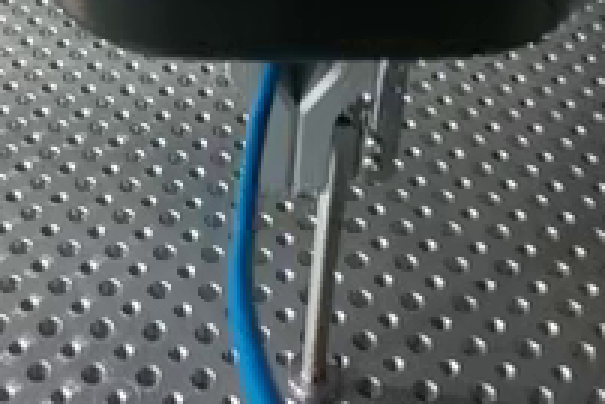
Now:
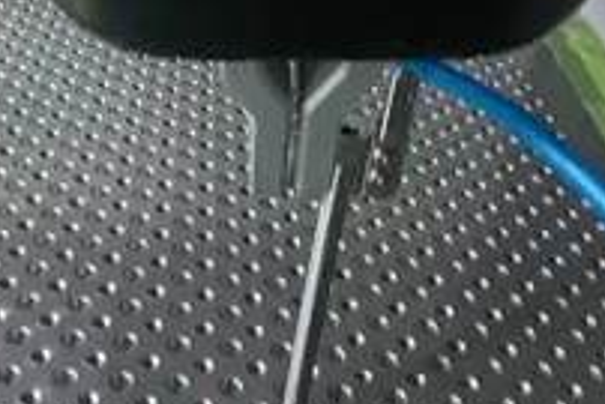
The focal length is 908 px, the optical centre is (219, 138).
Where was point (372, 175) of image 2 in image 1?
[367, 161]
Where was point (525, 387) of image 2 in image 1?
[552, 328]
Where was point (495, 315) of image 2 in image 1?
[528, 250]
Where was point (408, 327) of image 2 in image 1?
[437, 266]
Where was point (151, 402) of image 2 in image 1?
[181, 352]
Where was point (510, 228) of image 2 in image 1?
[555, 152]
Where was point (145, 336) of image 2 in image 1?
[178, 283]
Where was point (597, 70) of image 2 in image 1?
out of view
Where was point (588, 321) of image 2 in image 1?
out of view
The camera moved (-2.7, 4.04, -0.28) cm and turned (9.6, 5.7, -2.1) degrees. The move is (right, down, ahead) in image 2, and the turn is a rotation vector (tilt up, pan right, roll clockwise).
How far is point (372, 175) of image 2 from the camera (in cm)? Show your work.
Match in image 1: (367, 161)
Lens distortion: small
Corrected for the turn = (367, 161) rotated by (-9.6, -5.7, 2.1) degrees = (273, 318)
Disparity in y = 318 − 175 = 143 px
Pixels from centre = 318 − 138 = 180 px
Depth = (focal length × move down − pixels from centre × move ahead) / disparity = (908 × 4.04 − 180 × (-0.28)) / 143 = (3668.32 − (-50.4)) / 143 = 3718.72 / 143 = 26.0 cm
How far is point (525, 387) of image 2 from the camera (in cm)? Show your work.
Match in image 1: (552, 328)
Lens distortion: small
Corrected for the turn = (552, 328) rotated by (-9.6, -5.7, 2.1) degrees = (457, 496)
Disparity in y = 496 − 387 = 109 px
Pixels from centre = 496 − 138 = 358 px
Depth = (focal length × move down − pixels from centre × move ahead) / disparity = (908 × 4.04 − 358 × (-0.28)) / 109 = (3668.32 − (-100.24)) / 109 = 3768.56 / 109 = 34.6 cm
